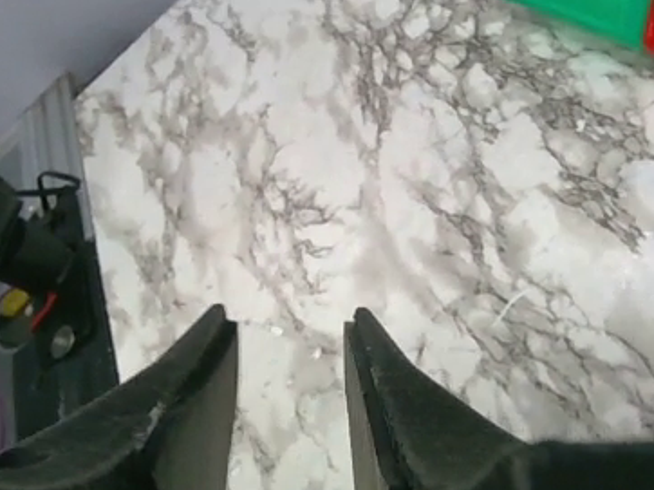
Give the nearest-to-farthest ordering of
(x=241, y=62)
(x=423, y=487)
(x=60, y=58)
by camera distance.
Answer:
(x=423, y=487), (x=241, y=62), (x=60, y=58)

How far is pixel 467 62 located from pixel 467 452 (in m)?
0.466

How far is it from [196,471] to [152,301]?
523mm

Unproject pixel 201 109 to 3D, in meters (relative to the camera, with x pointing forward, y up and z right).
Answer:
(0.671, 0.129, -0.120)

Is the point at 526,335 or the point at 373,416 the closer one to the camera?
the point at 373,416

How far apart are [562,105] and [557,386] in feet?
0.582

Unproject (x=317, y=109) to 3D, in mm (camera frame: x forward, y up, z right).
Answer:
(576, 111, -8)

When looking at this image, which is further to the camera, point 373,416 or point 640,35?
point 640,35

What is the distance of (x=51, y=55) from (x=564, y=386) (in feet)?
2.357

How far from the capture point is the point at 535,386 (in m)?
0.388

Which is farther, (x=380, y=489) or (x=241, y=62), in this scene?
(x=241, y=62)

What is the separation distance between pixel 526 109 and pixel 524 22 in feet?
0.239

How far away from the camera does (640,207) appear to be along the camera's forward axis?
393 mm

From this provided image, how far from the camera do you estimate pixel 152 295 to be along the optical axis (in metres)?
0.604

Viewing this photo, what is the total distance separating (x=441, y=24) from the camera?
1.752 ft

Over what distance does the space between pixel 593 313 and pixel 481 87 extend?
0.183 metres

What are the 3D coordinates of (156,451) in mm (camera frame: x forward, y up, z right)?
(76, -22, -18)

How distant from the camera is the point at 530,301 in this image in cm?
40.9

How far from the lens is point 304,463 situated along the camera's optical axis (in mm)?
453

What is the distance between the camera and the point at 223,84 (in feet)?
2.182

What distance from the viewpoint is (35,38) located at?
819 millimetres

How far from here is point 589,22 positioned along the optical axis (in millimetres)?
419

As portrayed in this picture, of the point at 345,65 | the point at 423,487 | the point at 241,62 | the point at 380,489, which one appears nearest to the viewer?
the point at 423,487
